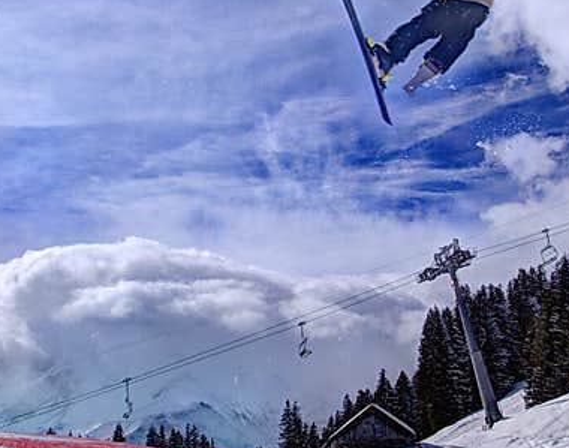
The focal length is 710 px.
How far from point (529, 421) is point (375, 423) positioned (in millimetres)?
29496

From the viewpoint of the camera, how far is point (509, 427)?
21160 millimetres

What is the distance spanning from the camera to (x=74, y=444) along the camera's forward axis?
3.55m

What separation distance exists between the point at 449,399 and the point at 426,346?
4.96m

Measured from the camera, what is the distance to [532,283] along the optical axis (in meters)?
65.0

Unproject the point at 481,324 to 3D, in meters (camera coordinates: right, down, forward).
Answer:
(17.72, 9.03, 64.81)

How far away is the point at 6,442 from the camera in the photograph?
3.38 metres

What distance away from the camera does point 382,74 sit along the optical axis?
33.4 feet

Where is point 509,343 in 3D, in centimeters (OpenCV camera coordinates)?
(1953, 1038, 6247)

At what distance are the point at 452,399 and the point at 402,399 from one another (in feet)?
17.6

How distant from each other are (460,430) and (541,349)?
14.1m

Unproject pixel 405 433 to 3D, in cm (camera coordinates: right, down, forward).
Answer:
(808, 1410, 4835)

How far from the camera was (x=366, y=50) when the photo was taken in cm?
1076

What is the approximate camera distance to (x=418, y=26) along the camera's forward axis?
957cm

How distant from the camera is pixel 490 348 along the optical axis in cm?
6107

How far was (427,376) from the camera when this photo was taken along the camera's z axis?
5199 cm
